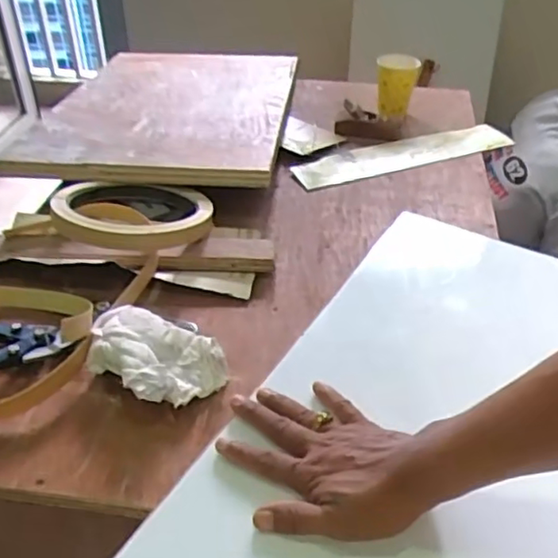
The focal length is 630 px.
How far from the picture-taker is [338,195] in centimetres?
88.5

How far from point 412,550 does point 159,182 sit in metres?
0.555

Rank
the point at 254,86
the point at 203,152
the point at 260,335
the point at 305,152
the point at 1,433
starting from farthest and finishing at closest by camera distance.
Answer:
the point at 254,86
the point at 305,152
the point at 203,152
the point at 260,335
the point at 1,433

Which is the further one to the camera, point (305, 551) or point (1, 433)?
point (1, 433)

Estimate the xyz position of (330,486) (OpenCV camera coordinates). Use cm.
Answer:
(3.8, 15.1, 46.0)

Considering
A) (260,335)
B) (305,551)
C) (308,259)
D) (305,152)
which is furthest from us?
(305,152)

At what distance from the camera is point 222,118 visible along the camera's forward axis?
38.71 inches

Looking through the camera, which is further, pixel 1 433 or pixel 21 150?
pixel 21 150

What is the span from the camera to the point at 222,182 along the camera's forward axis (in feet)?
2.697

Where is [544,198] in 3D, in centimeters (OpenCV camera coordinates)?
(55.3, -16.9, 131.0)

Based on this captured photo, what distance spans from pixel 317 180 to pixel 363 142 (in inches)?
5.86

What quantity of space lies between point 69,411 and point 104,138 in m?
0.473

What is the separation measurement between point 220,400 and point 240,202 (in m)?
0.353

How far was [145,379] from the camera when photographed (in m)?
0.557

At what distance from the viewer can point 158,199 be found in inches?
33.19

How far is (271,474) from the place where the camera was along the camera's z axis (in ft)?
1.631

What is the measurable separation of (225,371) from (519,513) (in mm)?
281

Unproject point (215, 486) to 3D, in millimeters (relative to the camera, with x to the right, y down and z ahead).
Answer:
(-49, 161, 494)

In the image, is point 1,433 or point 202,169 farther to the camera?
point 202,169

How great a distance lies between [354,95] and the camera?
1223 mm

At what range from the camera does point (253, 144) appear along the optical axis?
0.890 metres

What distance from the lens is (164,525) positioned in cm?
46.6

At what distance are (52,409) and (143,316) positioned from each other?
0.387ft
